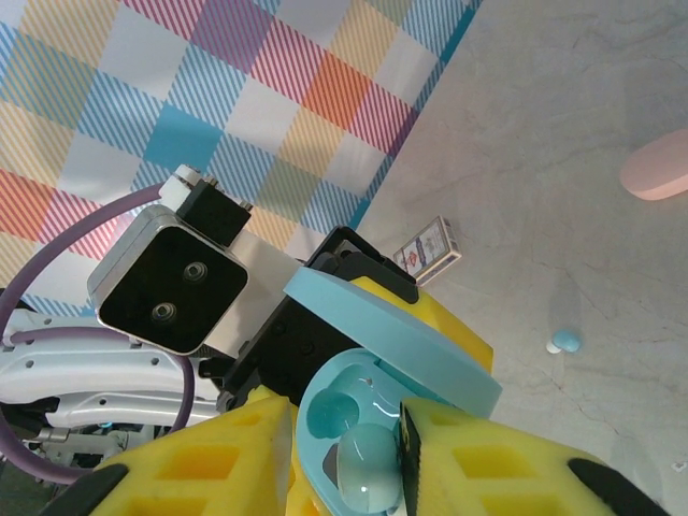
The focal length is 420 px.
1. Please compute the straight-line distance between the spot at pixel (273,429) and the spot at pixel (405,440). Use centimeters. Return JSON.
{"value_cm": 2.8}
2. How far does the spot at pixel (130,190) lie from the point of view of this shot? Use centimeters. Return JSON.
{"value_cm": 62.0}
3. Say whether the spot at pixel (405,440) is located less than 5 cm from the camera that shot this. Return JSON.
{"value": false}
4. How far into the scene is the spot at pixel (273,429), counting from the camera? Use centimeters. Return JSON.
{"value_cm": 7.4}
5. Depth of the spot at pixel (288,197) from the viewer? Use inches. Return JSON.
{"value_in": 27.7}
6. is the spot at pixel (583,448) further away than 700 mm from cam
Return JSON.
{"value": false}
